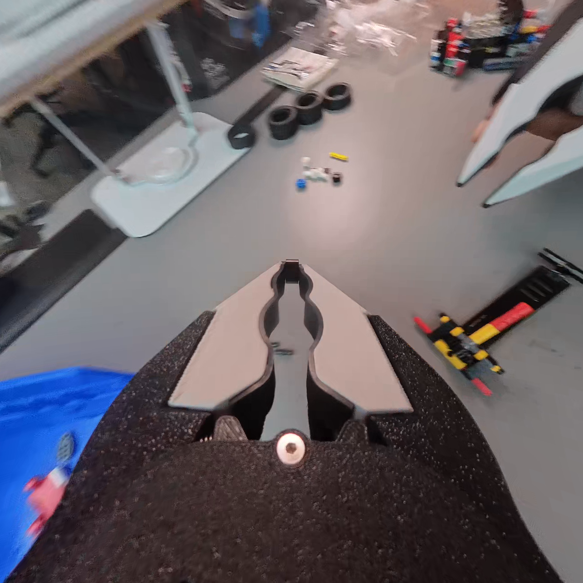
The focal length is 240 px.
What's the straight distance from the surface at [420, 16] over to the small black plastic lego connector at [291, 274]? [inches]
20.8 in.
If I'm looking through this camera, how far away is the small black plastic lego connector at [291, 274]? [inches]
5.6 in.
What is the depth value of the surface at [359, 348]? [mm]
81 mm.
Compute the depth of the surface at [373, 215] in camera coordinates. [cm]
26.9 cm.
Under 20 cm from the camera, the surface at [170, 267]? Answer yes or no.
No.
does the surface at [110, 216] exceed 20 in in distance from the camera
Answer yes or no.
No.
